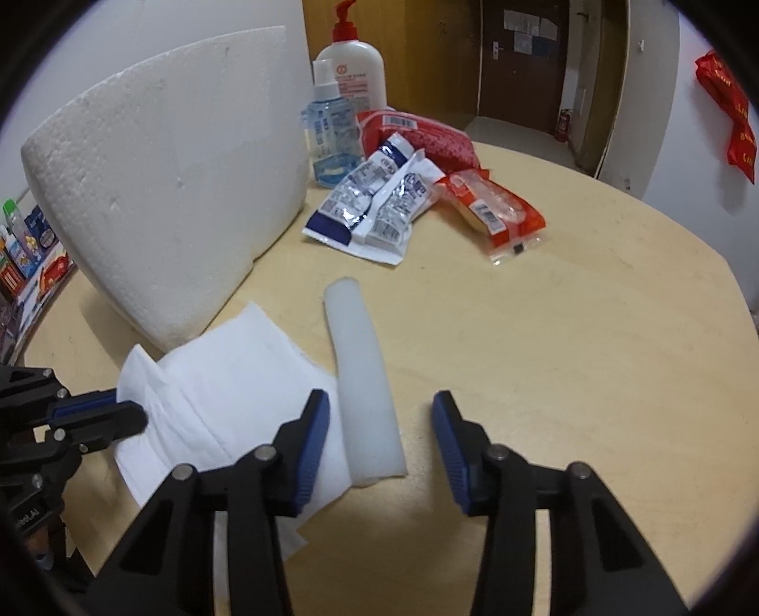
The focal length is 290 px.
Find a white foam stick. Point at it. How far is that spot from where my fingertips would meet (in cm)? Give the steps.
Where the fingertips would meet: at (382, 402), depth: about 12.9 cm
White foam stick: at (360, 375), depth: about 13.6 cm
Forward = object depth - fingertip depth = 13.6 - 12.9 = 0.7 cm
Right of the fingertips: about -1.0 cm
Down from the fingertips: about -1.2 cm
Distance = sqrt(forward^2 + right^2 + down^2) = sqrt(0.7^2 + (-1.0)^2 + (-1.2)^2) = 1.7 cm
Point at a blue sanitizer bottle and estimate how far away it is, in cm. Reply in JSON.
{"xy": [329, 137], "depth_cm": 22.5}
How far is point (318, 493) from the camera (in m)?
0.10
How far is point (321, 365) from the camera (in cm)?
14.5
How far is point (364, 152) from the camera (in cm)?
22.2
